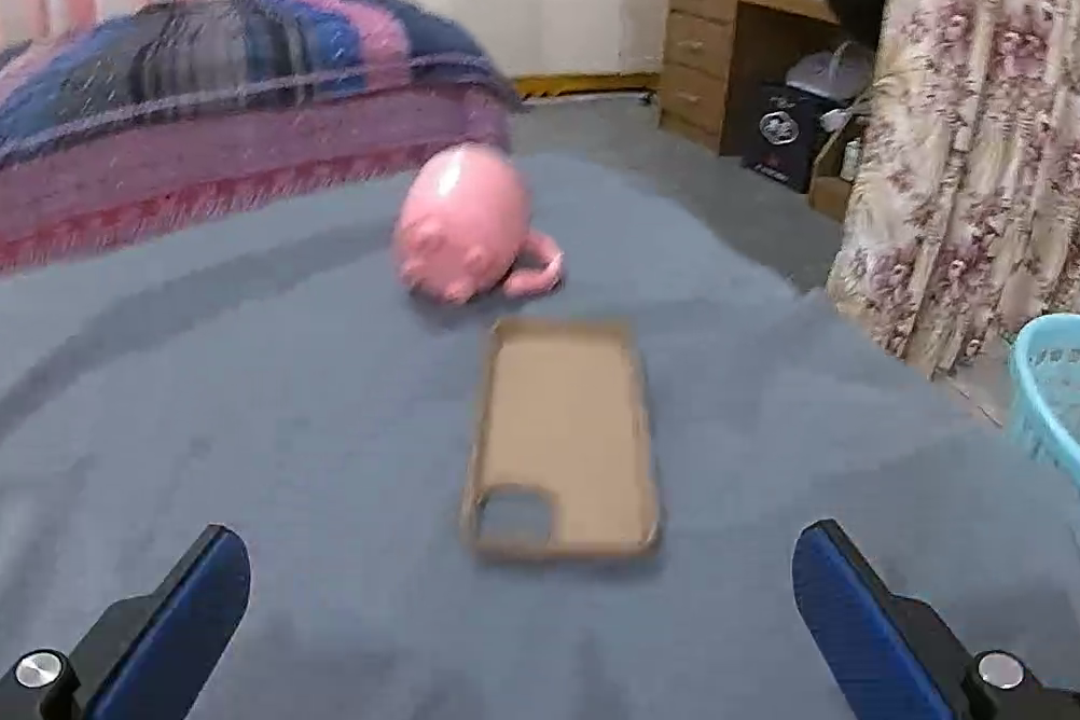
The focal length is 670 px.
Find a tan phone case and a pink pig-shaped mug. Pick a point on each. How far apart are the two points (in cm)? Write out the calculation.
Tan phone case: pixel (559, 446), depth ≈ 29.3 cm
Pink pig-shaped mug: pixel (466, 236), depth ≈ 36.8 cm
Gap across the image ≈ 11.6 cm
Depth gap = 36.8 - 29.3 = 7.5 cm
Total distance = √(gap across the image² + depth gap²) = √(11.6² + 7.5²) = 13.8 cm
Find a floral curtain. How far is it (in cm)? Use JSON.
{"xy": [994, 134], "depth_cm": 80.4}
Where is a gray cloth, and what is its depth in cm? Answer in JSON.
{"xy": [326, 437], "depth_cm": 29.8}
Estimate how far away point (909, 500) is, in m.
0.263
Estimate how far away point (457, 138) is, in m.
1.258
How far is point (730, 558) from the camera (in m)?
0.245
